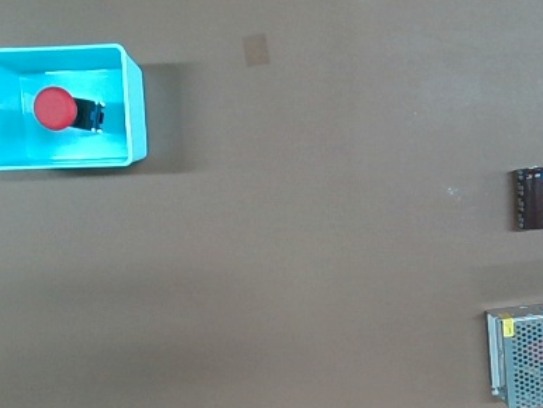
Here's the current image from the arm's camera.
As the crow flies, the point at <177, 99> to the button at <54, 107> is 5 in.
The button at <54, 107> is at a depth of 20 in.
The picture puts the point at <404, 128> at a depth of 22 in.
